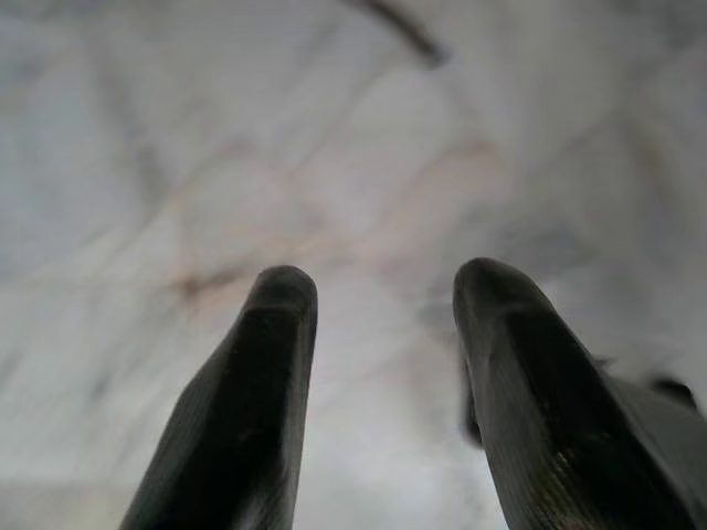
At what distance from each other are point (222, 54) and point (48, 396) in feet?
2.18

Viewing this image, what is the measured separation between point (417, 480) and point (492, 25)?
2.442ft

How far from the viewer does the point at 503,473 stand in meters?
0.07

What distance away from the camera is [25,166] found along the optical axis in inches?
31.79

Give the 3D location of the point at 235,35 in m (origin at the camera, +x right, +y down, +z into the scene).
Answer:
(-0.222, -0.410, 0.799)

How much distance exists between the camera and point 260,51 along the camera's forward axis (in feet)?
2.60

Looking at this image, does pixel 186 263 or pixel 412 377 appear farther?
pixel 186 263

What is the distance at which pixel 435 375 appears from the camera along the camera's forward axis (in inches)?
25.61

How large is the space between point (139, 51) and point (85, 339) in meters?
0.52

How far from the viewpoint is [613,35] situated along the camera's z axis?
78.0cm

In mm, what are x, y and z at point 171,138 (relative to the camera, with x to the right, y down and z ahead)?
(-334, -222, 792)

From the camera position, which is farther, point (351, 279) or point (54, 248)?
point (54, 248)

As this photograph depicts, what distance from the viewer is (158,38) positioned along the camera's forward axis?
807 mm

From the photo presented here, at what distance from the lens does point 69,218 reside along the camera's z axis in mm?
791

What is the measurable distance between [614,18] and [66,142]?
39.89 inches

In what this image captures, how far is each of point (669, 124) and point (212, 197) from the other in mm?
790

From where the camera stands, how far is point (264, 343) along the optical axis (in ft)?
0.22

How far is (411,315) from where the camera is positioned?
65.4cm

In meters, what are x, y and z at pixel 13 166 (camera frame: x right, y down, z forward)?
(-0.632, -0.178, 0.809)

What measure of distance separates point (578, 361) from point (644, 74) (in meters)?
0.91

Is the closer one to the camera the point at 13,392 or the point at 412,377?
the point at 412,377
